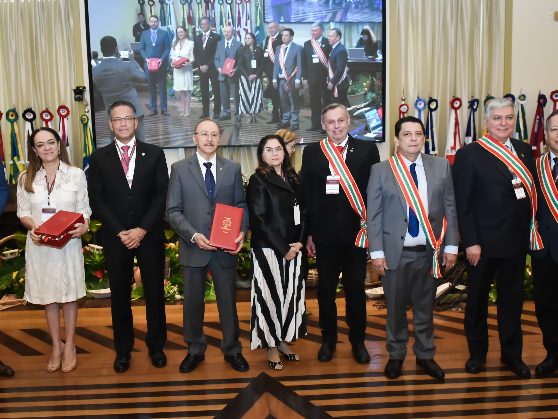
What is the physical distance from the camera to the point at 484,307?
2887 mm

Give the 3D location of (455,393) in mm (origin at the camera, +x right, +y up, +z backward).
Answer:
(949, -990, -2643)

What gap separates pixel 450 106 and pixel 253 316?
227 inches

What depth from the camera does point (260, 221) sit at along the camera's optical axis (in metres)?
2.87

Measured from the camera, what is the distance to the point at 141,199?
2980mm

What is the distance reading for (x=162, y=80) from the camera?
7.16m

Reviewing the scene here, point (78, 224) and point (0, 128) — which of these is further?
point (0, 128)

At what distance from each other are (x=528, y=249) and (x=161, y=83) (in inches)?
227

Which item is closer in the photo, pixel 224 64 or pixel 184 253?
pixel 184 253

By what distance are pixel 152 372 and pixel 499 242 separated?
2.17 metres

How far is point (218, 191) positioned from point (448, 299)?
7.81ft

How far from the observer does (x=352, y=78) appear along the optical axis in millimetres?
7285

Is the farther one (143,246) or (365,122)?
(365,122)

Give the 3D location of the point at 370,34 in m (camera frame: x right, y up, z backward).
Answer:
(1.34, 2.55, -7.19)

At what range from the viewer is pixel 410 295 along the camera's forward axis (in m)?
2.92

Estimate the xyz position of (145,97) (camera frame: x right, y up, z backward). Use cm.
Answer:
(-198, 167, -720)

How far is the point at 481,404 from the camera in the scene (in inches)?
99.5

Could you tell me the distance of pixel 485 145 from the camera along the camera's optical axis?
2.77 metres

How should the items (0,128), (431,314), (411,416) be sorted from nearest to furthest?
(411,416) → (431,314) → (0,128)

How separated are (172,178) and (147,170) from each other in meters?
0.17

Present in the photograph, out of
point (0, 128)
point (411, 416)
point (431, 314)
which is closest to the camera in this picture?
point (411, 416)

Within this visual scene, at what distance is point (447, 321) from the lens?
3840 mm

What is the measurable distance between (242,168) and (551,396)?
18.5 feet
